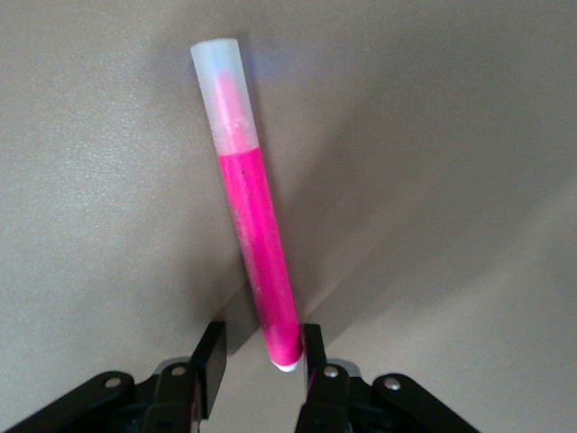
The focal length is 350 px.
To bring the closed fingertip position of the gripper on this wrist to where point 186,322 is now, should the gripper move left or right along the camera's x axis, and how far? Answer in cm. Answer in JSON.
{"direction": "left", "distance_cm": 3.5}

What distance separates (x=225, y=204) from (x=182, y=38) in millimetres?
60

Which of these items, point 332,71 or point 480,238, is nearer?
point 332,71

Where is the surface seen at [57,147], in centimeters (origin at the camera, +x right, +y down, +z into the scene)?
(-8.4, -2.5, 12.5)

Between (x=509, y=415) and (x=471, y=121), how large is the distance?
0.539 ft

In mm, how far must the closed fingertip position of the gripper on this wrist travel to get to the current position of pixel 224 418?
47

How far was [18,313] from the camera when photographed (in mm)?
145

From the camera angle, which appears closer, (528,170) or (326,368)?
(326,368)

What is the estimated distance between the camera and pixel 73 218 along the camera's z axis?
13.4 centimetres

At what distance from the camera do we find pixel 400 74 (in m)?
0.13

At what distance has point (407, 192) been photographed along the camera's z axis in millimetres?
142

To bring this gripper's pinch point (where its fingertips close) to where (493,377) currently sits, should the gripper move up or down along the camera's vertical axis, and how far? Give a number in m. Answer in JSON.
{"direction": "down", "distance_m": 0.023}

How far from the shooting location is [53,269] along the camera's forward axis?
5.51 inches

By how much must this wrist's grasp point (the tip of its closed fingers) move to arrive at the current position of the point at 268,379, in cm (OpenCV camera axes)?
(0.0, 1.8, 0.4)

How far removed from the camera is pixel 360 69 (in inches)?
4.92

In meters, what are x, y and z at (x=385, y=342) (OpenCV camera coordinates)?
(0.045, 0.059, 0.166)

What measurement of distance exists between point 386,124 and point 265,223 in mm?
59

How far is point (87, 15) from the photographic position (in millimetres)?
113

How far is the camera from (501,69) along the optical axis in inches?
5.08

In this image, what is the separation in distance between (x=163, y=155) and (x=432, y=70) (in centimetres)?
10.4

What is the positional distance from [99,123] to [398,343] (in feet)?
0.52

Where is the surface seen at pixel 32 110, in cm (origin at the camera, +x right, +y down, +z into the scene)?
(-9.0, -3.7, 12.0)

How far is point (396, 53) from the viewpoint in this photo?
0.12 m

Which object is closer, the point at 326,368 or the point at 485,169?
the point at 326,368

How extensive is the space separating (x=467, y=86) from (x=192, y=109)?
0.10m
